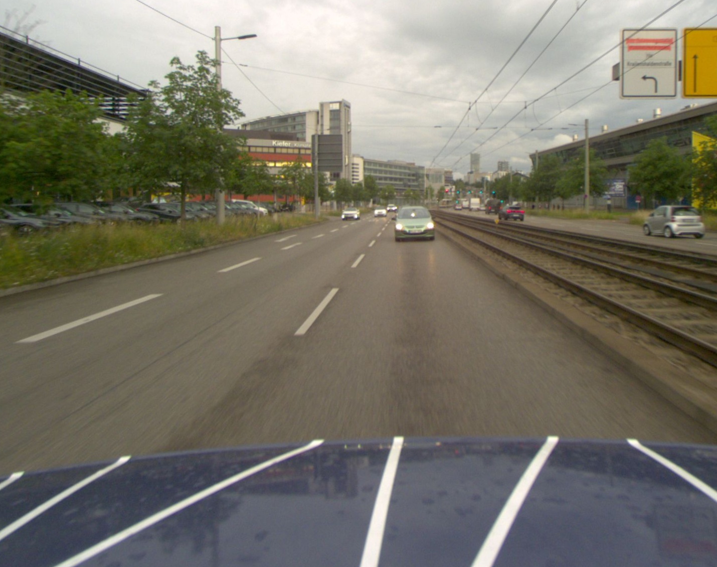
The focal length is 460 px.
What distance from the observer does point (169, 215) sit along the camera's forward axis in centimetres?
3303

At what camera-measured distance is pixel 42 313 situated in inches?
343

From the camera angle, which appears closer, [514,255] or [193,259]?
[514,255]

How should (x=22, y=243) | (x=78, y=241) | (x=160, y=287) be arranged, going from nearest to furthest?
(x=160, y=287) < (x=22, y=243) < (x=78, y=241)

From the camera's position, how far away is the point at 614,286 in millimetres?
8805

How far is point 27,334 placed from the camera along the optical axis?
7.21 metres

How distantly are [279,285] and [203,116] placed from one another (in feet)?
39.0

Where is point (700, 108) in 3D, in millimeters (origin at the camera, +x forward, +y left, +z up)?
(57425, -48490, 24395)

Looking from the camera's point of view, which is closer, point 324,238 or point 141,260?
point 141,260

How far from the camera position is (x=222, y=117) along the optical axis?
19409 millimetres

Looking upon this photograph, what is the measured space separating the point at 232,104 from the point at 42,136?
11.0 meters

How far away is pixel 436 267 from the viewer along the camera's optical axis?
11.9m

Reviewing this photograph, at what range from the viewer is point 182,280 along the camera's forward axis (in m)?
11.9

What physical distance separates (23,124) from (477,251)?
42.1 ft

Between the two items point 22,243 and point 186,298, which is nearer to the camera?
point 186,298

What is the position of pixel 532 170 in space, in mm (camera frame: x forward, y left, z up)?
(74536, -30275, 19379)

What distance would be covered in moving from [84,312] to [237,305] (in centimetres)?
262

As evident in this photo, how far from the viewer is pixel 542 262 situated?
12548 millimetres

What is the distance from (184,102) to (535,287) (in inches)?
734

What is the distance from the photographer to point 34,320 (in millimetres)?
8225

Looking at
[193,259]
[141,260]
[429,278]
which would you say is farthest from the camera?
[193,259]

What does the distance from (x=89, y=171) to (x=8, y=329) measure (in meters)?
5.98

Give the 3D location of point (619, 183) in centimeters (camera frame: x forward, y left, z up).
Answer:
(6182, -3812, 1436)
